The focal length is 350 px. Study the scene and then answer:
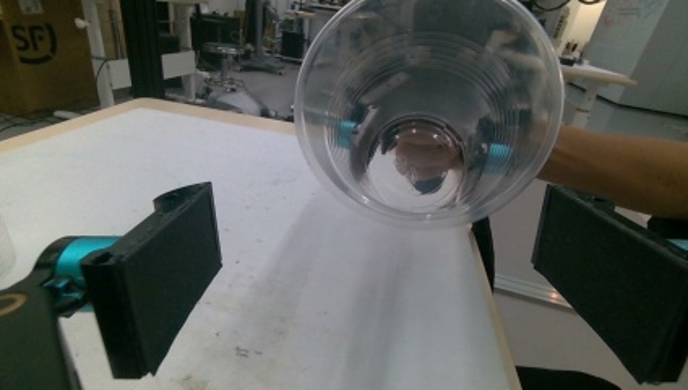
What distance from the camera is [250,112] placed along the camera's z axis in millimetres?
1951

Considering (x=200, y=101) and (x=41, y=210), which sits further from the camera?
(x=200, y=101)

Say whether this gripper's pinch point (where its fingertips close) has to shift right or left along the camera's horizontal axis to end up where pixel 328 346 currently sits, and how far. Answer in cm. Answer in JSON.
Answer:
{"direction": "left", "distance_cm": 1.9}

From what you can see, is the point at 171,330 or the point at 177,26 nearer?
the point at 171,330

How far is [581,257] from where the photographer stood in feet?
0.273

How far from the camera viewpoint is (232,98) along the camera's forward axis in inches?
80.79

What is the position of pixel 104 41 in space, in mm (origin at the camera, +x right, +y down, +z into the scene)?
(-1252, -803, 1825)

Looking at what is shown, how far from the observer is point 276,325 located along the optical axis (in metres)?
0.232

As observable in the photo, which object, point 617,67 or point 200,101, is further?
point 617,67

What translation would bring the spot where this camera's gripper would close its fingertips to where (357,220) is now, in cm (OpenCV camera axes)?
(0.4, 1.8, 25.0)

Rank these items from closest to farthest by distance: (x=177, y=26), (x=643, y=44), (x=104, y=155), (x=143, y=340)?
(x=143, y=340)
(x=104, y=155)
(x=177, y=26)
(x=643, y=44)

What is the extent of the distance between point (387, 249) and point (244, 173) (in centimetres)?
19.8

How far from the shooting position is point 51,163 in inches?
14.69

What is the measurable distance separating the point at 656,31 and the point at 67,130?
5.651m

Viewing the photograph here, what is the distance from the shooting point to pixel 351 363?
215mm

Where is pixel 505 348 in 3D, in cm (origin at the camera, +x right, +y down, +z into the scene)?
(11.4, 10.8, 24.8)

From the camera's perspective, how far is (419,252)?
0.330 meters

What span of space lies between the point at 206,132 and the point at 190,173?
0.449ft

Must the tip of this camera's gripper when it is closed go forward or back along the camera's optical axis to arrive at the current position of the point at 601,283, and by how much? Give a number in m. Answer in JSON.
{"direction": "back", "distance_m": 0.036}

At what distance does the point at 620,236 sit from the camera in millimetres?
73

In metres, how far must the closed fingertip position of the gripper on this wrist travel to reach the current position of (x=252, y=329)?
0.154

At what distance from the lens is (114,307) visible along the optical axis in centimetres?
6.1

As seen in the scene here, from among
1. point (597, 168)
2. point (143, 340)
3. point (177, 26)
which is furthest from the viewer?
point (177, 26)

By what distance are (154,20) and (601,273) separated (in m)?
1.414

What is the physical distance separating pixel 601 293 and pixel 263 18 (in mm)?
4474

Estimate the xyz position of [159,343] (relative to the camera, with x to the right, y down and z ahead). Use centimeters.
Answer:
(-3.7, 2.9, 6.9)

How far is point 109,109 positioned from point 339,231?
44.6 centimetres
